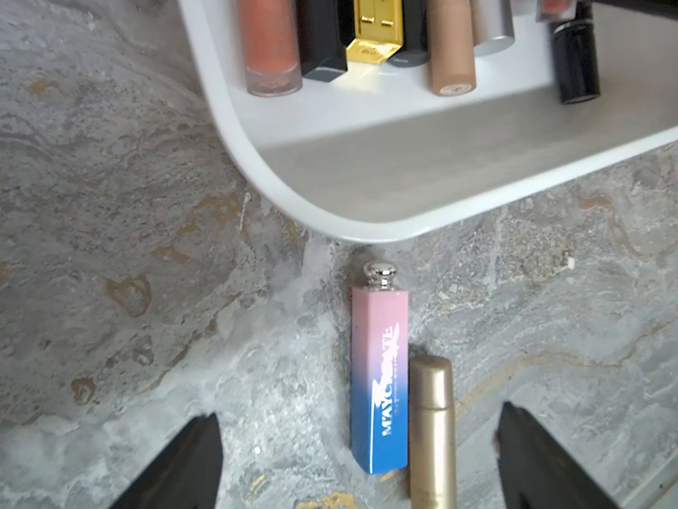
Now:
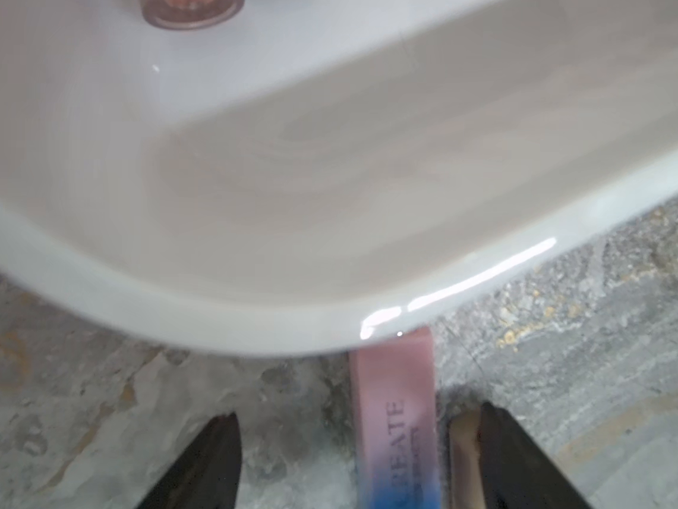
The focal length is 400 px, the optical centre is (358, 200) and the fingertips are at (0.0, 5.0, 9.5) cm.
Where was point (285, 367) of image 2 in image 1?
[312, 316]
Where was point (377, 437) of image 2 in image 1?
[375, 353]
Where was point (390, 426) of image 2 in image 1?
[383, 347]
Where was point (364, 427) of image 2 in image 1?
[368, 345]
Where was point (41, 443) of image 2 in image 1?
[149, 357]
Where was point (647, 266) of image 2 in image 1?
[518, 273]
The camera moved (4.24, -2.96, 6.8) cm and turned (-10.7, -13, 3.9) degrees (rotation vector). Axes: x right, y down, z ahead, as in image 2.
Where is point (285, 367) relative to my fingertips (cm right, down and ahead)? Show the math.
Same point in image 1: (312, 316)
Lens distortion: small
With the camera's turn undone = (312, 316) rotated by (10.7, 13, -3.9) degrees = (409, 238)
Shift in y = 238 - 367 = -129 px
Pixels from centre = 238 - 200 = 38 px
Depth = (focal length * move down - pixels from centre * move ahead) / shift = (400 * (-2.96) - 38 * 6.8) / (-129) = (-1184 - 258.4) / (-129) = -1442.4 / (-129) = 11.2 cm
Right of the camera ~ -2.1 cm
Down from the camera ~ 4.4 cm
From the fingertips = (right, down, depth) - fingertips = (-2.1, 4.4, 11.2) - (0.0, 5.0, 9.5) = (-2.1, -0.6, 1.7) cm
Between the fingers? no
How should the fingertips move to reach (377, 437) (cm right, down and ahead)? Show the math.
Same point in image 1: (375, 353)
Lens distortion: small
With the camera's turn undone = (375, 353) rotated by (10.7, 13, -3.9) degrees = (473, 272)
Shift in y = 272 - 437 = -165 px
Pixels from centre = 272 - 200 = 72 px
Depth = (focal length * move down - pixels from centre * move ahead) / shift = (400 * (-2.96) - 72 * 6.8) / (-165) = (-1184 - 489.6) / (-165) = -1673.6 / (-165) = 10.1 cm
Right of the camera ~ 0.5 cm
Down from the camera ~ 5.6 cm
From the fingertips = (right, down, depth) - fingertips = (0.5, 5.6, 10.1) - (0.0, 5.0, 9.5) = (0.5, 0.6, 0.6) cm
Between the fingers? yes
